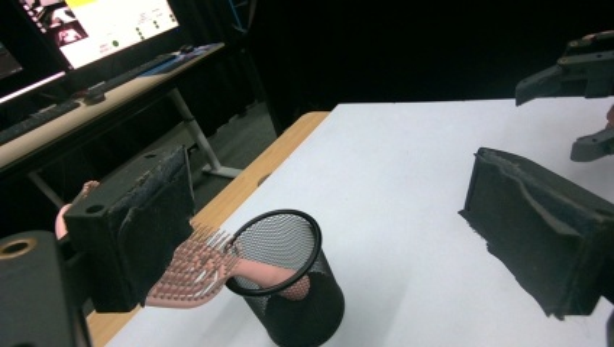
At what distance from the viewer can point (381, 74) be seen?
1318mm

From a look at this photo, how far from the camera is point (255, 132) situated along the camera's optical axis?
232.4cm

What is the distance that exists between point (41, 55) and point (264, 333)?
154.4 cm

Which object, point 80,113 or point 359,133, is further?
point 80,113

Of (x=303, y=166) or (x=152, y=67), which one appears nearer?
(x=303, y=166)

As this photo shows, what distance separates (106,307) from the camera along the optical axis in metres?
0.069

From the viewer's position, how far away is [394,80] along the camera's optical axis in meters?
1.297

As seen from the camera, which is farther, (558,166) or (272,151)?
(272,151)

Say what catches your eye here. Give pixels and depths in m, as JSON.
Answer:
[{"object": "bristles", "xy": [190, 272], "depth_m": 0.224}, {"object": "cup", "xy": [290, 288], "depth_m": 0.238}]

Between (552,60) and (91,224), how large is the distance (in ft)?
4.056

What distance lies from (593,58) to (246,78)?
253.7 centimetres

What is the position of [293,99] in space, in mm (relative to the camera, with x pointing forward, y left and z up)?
(1614, 71, 384)

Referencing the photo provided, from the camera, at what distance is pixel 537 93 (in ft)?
0.961

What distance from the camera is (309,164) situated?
1.757ft

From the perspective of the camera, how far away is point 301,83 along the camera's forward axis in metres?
1.560

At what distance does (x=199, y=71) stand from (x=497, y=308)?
124.1cm

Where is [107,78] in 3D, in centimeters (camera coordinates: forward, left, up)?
(169.7, 108.3, 51.8)

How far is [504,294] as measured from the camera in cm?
27.2
